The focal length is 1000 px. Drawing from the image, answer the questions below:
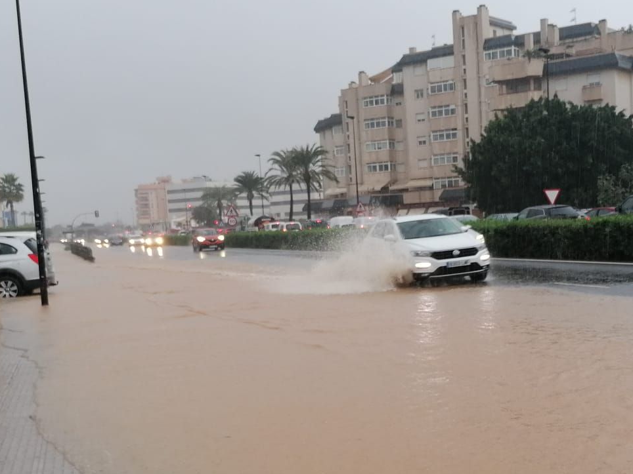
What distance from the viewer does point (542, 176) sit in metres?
61.6

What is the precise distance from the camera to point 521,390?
845 centimetres

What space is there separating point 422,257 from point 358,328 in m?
7.04

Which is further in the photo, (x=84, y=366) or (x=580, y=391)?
(x=84, y=366)

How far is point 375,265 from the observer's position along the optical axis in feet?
72.8

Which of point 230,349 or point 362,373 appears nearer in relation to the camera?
point 362,373

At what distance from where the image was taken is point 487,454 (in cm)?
635

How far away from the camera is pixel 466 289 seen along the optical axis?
19639 millimetres

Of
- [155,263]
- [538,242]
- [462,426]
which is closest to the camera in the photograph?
[462,426]

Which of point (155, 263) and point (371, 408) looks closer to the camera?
point (371, 408)

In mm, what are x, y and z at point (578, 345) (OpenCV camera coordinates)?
(2915, 1209, 10855)

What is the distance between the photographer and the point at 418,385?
9.04 metres

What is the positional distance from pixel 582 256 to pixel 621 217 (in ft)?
6.43

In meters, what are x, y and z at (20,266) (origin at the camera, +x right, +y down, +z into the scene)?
(-7.30, 0.76, 25.14)

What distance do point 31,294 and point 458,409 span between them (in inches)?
821

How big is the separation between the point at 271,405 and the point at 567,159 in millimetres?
55670

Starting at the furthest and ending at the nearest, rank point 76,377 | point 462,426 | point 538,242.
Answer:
point 538,242
point 76,377
point 462,426

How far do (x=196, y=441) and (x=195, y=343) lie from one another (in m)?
6.20

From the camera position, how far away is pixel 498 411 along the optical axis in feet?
25.1

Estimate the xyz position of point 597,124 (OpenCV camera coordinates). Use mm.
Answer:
(17577, -7035, 61869)

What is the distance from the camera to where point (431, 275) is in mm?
20637

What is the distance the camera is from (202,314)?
17970mm

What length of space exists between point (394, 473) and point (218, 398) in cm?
338
